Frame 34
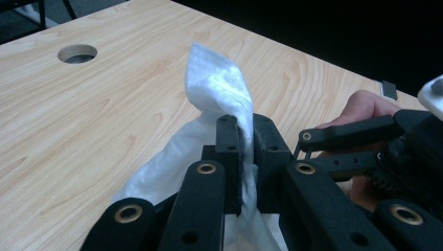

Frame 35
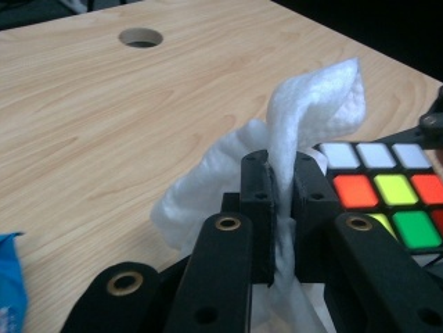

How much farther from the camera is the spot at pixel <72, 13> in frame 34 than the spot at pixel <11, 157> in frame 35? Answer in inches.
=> 28.6
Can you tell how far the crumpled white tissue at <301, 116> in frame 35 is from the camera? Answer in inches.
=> 4.2
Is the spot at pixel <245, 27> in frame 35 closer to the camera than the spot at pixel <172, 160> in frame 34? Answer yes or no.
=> no
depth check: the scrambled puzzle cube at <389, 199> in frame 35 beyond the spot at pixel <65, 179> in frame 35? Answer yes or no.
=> no
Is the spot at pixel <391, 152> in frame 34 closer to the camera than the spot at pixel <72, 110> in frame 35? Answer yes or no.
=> yes
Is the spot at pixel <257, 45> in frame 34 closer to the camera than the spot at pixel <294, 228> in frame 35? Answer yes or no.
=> no
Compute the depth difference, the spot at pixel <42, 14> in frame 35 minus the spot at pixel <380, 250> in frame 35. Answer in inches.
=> 56.2
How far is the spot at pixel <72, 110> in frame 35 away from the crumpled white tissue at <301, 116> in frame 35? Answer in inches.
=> 8.7
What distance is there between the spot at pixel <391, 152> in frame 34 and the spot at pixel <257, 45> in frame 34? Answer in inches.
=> 12.7
